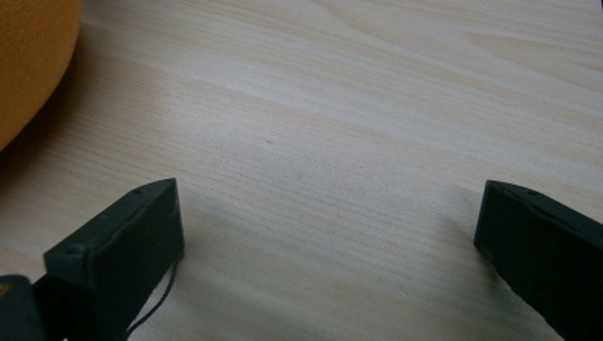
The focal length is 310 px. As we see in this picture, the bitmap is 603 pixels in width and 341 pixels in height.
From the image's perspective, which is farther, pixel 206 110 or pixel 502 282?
pixel 206 110

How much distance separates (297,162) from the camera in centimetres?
11.1

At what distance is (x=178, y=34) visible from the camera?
14.2 cm

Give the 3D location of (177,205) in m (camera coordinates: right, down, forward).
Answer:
(-0.033, 0.009, 0.081)

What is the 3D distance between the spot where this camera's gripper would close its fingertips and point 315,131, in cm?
2.2

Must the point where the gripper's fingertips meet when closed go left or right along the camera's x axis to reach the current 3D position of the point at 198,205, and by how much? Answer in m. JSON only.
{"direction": "left", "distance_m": 0.043}

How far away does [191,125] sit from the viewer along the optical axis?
119mm

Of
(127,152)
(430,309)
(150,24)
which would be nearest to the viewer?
(430,309)

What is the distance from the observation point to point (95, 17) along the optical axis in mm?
148

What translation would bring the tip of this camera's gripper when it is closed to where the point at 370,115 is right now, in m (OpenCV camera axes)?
(0.018, -0.028, 0.008)

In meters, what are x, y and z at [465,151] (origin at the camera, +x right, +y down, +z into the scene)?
(0.061, -0.007, 0.113)

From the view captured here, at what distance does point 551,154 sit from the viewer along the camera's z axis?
0.369 ft

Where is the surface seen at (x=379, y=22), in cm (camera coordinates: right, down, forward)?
(3.7, -7.0, 14.5)

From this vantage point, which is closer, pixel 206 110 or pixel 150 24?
pixel 206 110

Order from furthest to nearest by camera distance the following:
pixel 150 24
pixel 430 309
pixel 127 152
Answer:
pixel 150 24 > pixel 127 152 > pixel 430 309

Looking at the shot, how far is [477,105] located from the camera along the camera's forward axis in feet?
0.402

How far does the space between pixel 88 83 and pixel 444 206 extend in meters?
0.148

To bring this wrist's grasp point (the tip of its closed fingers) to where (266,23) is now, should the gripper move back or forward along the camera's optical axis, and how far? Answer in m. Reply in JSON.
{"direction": "forward", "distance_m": 0.033}

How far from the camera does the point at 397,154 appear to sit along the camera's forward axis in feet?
0.370

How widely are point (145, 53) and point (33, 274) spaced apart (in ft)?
0.312

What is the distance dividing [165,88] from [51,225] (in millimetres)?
64

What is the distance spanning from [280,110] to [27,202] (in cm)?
9.3

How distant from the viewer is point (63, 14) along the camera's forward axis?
10.1 centimetres

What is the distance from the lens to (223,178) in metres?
0.109

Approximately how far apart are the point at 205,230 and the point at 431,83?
0.106m

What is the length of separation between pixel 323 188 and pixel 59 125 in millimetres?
105
